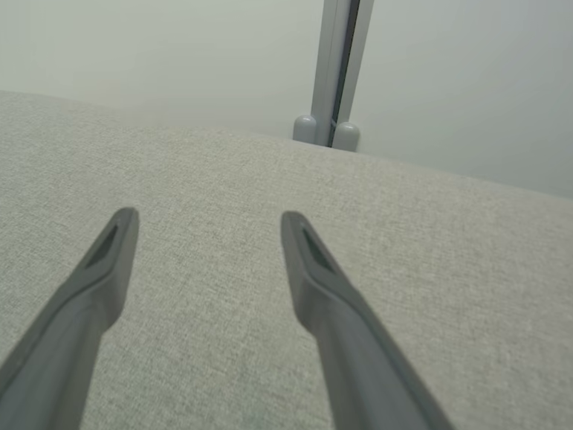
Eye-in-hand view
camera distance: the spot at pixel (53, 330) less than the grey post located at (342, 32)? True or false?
True

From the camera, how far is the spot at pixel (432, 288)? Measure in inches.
8.4 in

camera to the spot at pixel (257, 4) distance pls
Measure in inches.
21.1 in

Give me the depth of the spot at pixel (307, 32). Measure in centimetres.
54.4 cm

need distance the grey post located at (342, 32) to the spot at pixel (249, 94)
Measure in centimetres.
18.4 cm

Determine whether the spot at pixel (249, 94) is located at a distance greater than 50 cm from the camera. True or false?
True

